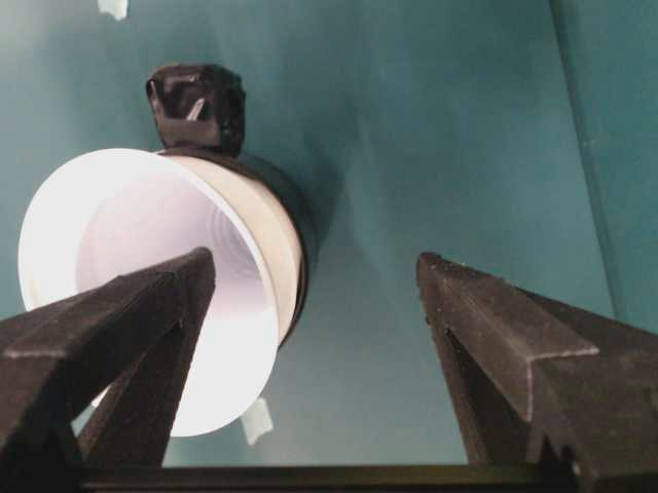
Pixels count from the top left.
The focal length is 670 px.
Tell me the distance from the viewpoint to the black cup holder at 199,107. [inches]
7.7 in

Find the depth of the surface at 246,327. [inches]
9.1 in

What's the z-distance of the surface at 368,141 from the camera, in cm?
25.7 cm

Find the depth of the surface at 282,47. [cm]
25.3 cm

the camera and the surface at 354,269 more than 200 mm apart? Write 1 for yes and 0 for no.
1

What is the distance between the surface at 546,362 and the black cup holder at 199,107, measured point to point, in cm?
14.1 cm

